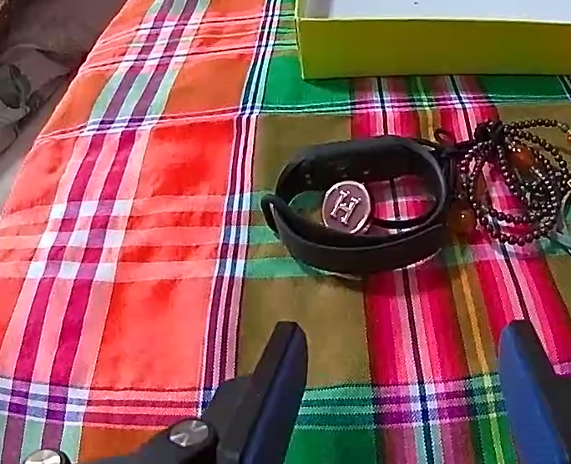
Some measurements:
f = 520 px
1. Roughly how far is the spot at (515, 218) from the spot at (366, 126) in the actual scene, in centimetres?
I'd say 7.8 cm.
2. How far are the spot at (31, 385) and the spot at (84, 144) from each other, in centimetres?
Just about 12.3 cm.
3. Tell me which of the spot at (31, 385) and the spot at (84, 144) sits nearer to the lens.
Pretty sure it's the spot at (31, 385).
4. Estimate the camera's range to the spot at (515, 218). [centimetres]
It's 17.3 cm away.
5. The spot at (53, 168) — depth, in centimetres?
The depth is 23.4 cm.
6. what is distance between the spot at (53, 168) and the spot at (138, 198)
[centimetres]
~6.0 cm
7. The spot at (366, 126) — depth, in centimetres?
Maybe 21.7 cm.
